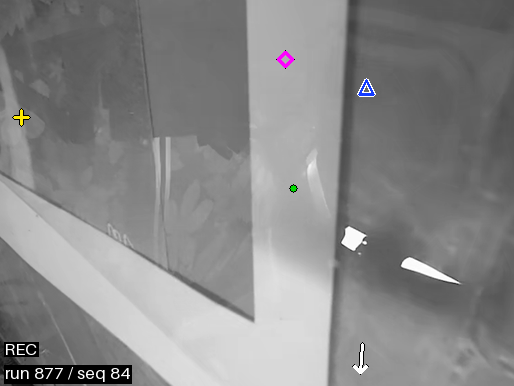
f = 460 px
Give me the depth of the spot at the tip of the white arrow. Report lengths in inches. about 4.3 inches
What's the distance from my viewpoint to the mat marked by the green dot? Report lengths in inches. about 4.2 inches
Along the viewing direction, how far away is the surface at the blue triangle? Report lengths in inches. about 3.5 inches
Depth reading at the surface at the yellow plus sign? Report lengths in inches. about 8.3 inches
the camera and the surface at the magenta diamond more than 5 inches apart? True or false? false
